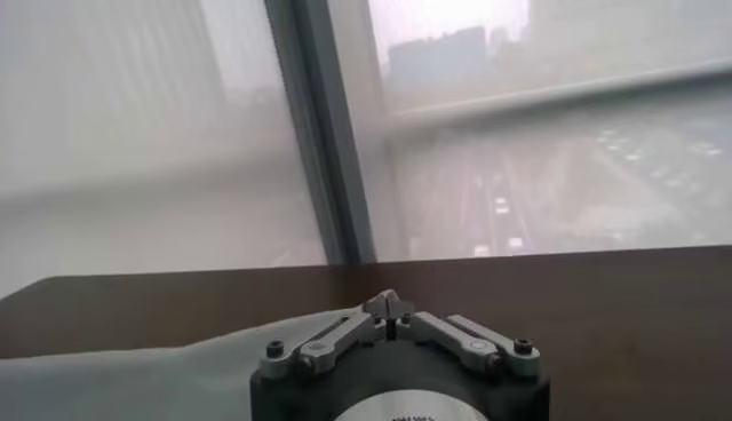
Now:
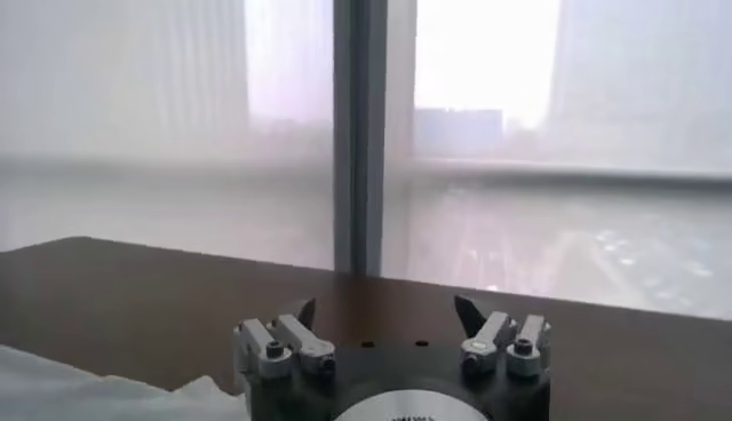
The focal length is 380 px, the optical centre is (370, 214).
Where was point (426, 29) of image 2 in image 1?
out of view
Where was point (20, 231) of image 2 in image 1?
out of view
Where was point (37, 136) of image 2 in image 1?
out of view
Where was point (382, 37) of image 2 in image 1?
out of view
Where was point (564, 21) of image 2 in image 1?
out of view
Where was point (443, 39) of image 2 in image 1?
out of view
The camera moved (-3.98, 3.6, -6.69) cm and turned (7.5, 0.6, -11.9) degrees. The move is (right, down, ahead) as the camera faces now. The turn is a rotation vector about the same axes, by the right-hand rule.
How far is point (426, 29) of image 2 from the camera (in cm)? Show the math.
Same point in image 1: out of view, so can't triangulate
Depth ≈ 62.6 cm
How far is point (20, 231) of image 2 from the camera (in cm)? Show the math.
Same point in image 1: out of view, so can't triangulate
Depth ≈ 91.7 cm
